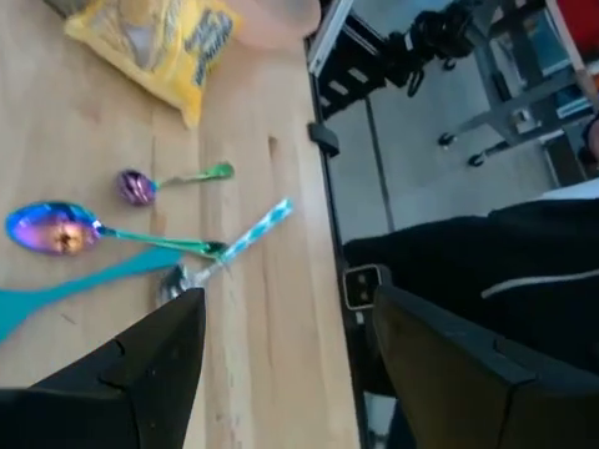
1. Which direction, left or right, would the ramen packet at x=152, y=45 travel in this view if relocated to the gripper's other side?
[1] left
[2] right
[2]
2. To keep the ramen packet at x=152, y=45 in the shot while discarding one half, left or right, which half goes?
[1] right
[2] left
[1]
